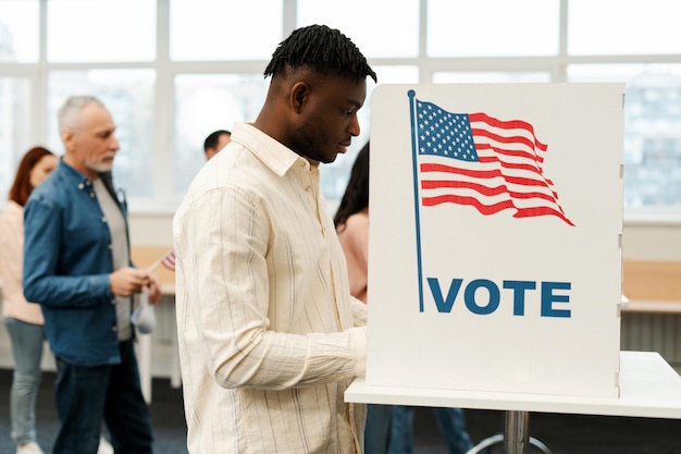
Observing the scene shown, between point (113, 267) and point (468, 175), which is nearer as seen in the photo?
point (468, 175)

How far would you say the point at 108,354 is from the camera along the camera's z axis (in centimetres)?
292

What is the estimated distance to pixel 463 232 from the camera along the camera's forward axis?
1.39 metres

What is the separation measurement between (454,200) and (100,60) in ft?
18.9

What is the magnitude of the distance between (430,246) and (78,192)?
6.04ft

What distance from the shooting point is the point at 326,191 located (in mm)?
6484

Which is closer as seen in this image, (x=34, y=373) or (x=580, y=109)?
(x=580, y=109)

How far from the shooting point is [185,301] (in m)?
1.59

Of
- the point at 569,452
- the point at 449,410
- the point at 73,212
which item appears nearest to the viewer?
the point at 73,212

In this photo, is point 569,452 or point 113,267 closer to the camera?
point 113,267

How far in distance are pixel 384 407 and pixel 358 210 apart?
2.47 ft

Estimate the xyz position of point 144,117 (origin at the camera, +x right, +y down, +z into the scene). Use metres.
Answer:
(-1.45, -0.81, 6.69)

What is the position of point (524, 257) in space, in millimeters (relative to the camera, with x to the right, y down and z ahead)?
(279, 46, 1375)

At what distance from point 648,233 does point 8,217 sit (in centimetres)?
390

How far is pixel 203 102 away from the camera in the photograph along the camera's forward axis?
6.59 meters

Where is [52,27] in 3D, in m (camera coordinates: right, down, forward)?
(-2.12, -1.47, 6.70)

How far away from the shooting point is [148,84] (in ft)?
21.8

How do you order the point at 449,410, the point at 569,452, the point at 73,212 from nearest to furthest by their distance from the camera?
the point at 73,212 → the point at 449,410 → the point at 569,452

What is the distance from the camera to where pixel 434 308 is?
1.39 metres

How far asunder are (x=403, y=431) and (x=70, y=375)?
1435 mm

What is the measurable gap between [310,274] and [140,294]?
1.83 meters

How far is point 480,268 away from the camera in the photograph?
54.5 inches

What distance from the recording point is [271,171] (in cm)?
154
